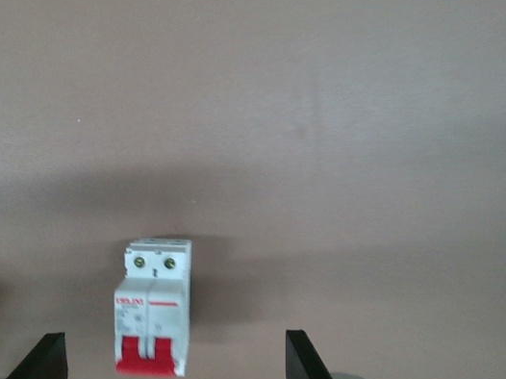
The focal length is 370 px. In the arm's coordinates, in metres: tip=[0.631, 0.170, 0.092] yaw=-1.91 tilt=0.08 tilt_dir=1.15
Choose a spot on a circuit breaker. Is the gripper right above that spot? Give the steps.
Circuit breaker: at (152, 297)
Where the gripper would land: (185, 304)
Offset right in the image ≈ -0.017 m
Offset up in the image ≈ 0.004 m
Image right, in the arm's axes = (cos(yaw), sin(yaw)) = (cos(-1.91), sin(-1.91)) = (-0.333, -0.943)
Image up, in the arm's axes = (-sin(yaw), cos(yaw)) = (0.943, -0.333)
Move = offset right × image right + offset up × image up = -0.017 × (-0.333, -0.943) + 0.004 × (0.943, -0.333) = (0.009, 0.015) m
Target = tip + move = (0.631, 0.170) + (0.009, 0.015) = (0.640, 0.185) m
Distance to move = √(0.009² + 0.015²) = 0.017 m
Lined up (within 0.02 m)? 0.017 < 0.02, so yes
